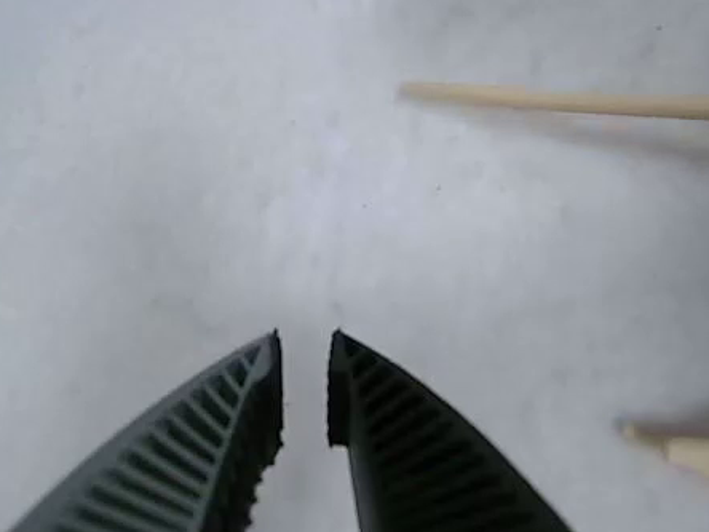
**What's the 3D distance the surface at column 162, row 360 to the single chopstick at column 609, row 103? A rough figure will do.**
~14 cm

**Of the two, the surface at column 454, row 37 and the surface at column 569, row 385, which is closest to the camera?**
the surface at column 569, row 385

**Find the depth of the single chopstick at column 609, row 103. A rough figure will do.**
~19 cm

